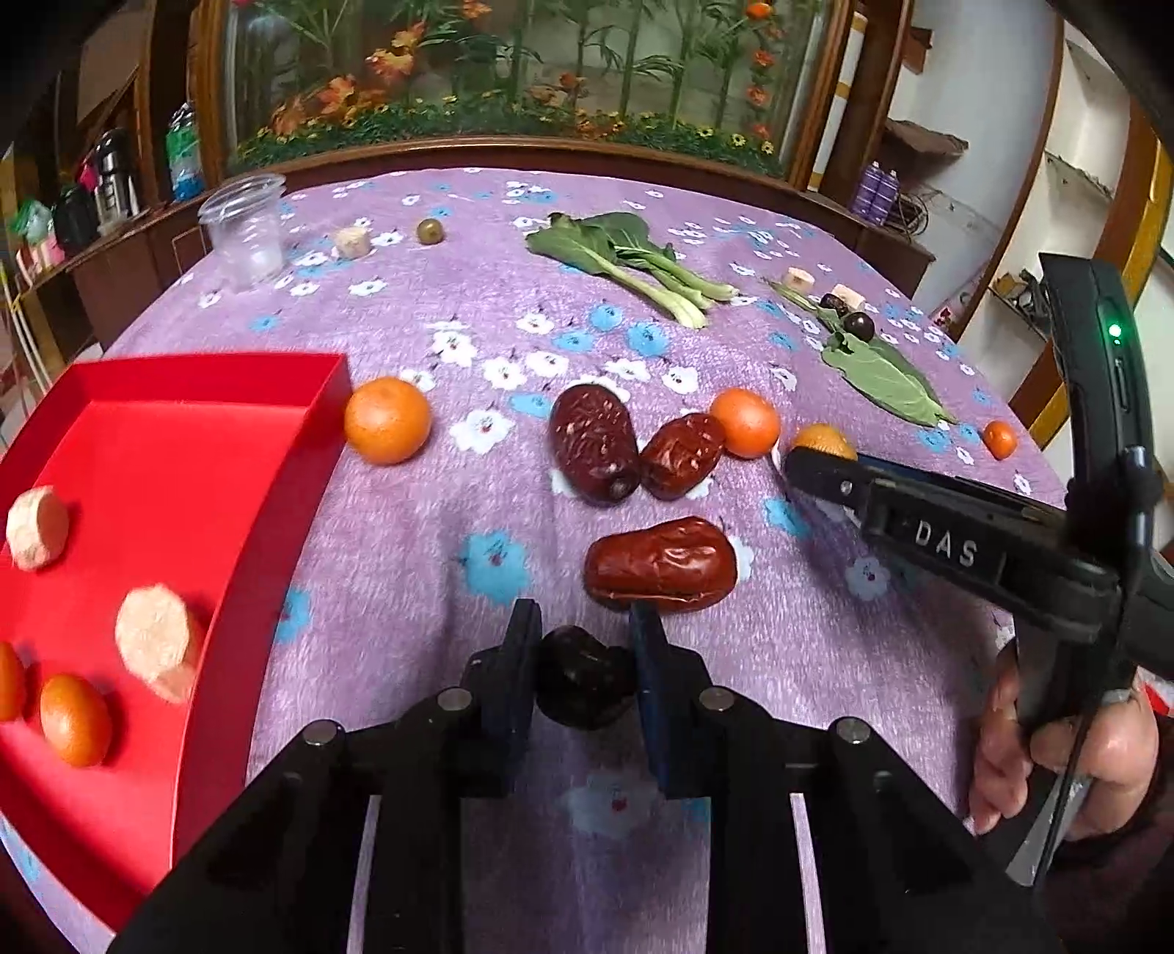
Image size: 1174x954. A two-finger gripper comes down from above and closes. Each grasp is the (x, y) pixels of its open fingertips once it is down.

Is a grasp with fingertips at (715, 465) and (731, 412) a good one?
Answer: No

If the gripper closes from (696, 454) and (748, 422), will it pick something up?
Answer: No

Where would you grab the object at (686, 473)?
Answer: [[660, 422], [702, 518]]

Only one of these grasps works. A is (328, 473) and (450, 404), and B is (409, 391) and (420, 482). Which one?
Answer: B

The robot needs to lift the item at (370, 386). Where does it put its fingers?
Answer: [[376, 514], [428, 381]]

